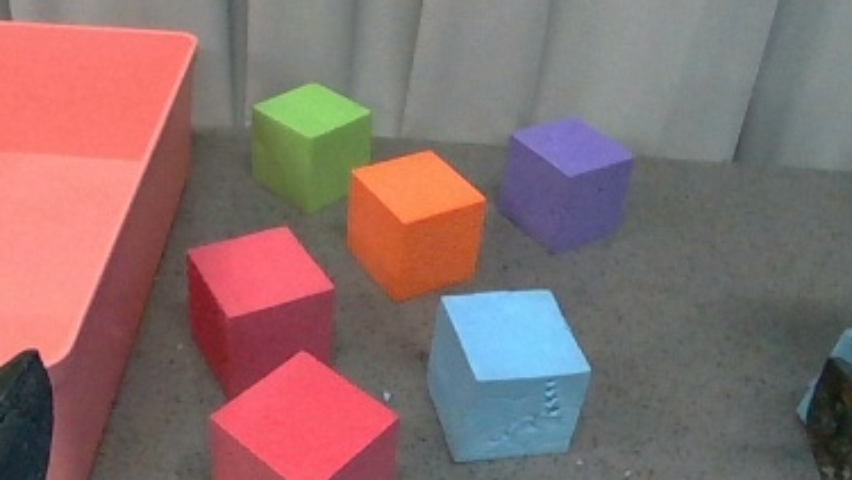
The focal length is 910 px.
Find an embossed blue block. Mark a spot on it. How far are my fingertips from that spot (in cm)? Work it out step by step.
Where the fingertips would meet: pixel (431, 385), depth ≈ 10.2 cm
Embossed blue block: pixel (510, 371), depth ≈ 42.2 cm
Ahead = object depth - fingertip depth = 42.2 - 10.2 = 32.0 cm
Right of the fingertips ≈ 6.9 cm
Down from the fingertips ≈ 5.2 cm
Total distance = √(ahead² + right² + down²) = √(32.0² + 6.9² + 5.2²) = 33.1 cm
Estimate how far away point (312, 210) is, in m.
0.628
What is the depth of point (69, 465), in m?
0.393
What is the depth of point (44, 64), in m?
0.630
